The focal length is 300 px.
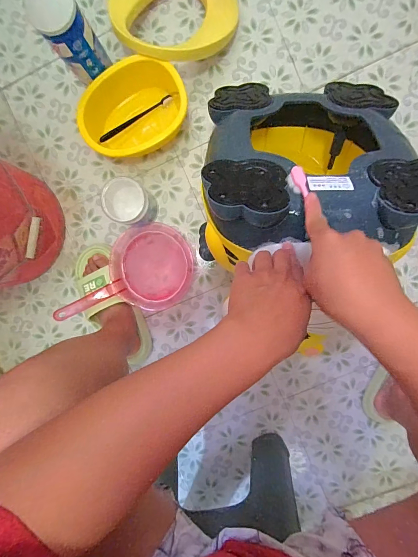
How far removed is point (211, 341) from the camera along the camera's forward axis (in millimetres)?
222

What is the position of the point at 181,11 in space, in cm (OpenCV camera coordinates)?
(-6.0, -56.6, 63.7)

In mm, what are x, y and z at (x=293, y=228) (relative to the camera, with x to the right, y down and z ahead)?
(99, -59, 352)

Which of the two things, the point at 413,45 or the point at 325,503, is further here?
the point at 325,503

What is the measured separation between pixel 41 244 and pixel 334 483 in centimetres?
84.1

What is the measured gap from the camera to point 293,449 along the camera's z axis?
0.700m

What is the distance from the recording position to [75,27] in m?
0.466

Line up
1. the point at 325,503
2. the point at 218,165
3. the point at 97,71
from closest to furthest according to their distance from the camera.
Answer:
the point at 218,165
the point at 97,71
the point at 325,503

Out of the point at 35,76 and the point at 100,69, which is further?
the point at 35,76

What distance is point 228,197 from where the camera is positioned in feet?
1.123

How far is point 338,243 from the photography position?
0.853ft

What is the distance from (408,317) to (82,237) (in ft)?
2.092

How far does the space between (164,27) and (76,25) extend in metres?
0.246

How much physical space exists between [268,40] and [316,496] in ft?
3.388

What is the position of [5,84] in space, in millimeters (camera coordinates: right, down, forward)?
(-454, -431, 664)

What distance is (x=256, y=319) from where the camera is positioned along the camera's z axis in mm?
234

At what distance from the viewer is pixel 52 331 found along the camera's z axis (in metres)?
0.703

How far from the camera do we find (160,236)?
0.635 metres

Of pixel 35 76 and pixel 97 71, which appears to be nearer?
pixel 97 71

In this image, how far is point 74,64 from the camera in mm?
531

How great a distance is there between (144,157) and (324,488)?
2.850 feet

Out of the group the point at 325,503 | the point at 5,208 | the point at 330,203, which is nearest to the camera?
the point at 330,203

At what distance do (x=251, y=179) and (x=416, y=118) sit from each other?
523mm
